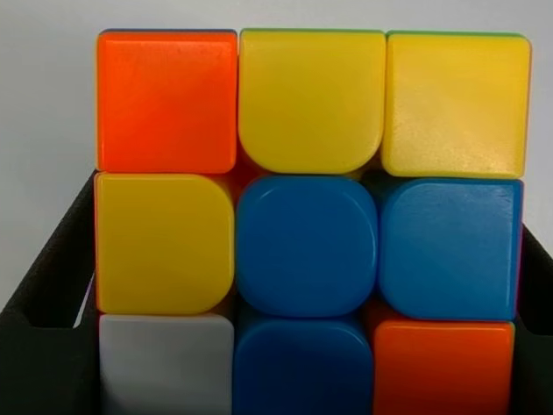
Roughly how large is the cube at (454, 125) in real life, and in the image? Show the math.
Real size ≈ 2.0 cm
Edge pixels: (452, 177), (459, 33)
Size in pixels = sqrt((459 - 452)^2 + (177 - 33)^2) = 144 px
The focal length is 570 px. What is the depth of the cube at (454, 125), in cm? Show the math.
Distance = focal length * real size / size in pixels = 570 * 2.0 / 144 = 7.9 cm
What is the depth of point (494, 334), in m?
0.08
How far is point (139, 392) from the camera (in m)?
0.09
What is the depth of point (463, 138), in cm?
8.0
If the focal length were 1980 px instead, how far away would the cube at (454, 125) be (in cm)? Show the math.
Distance = focal length * real size / size in pixels = 1980 * 2.0 / 144 = 27.5 cm
